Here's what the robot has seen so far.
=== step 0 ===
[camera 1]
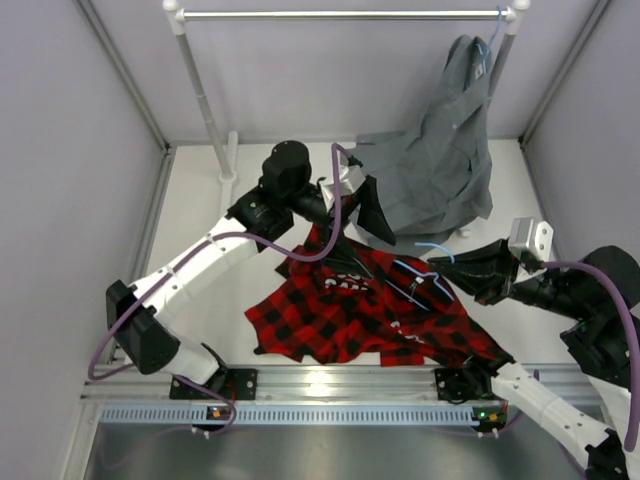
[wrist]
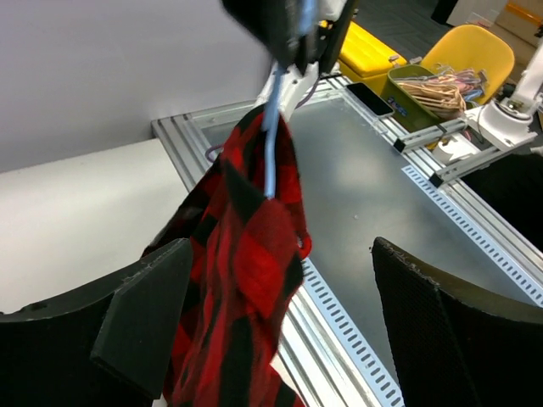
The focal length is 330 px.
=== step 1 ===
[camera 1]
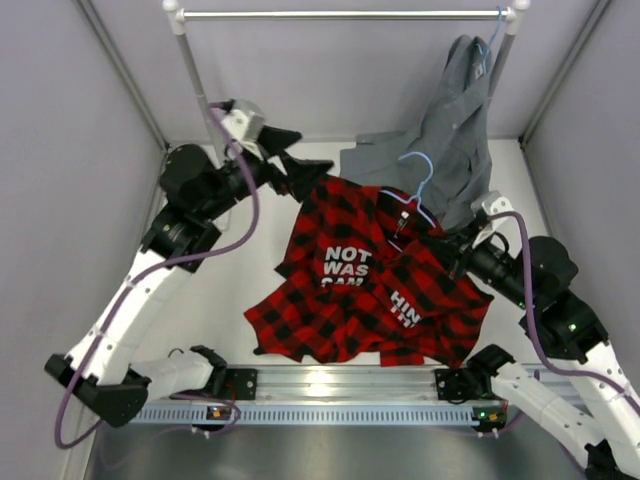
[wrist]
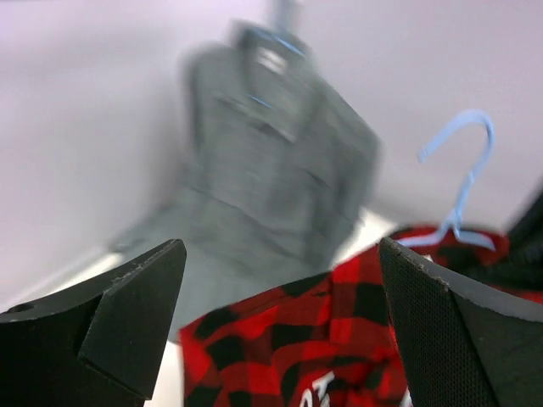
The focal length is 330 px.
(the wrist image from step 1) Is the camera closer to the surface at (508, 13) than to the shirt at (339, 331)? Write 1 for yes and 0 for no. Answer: 0
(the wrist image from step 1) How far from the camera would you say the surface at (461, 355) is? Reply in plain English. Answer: The depth is 3.1 in.
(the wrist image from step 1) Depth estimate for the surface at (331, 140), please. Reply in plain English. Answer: Estimated at 19.6 in.
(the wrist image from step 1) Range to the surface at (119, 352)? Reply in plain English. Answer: I'd estimate 3.6 in.
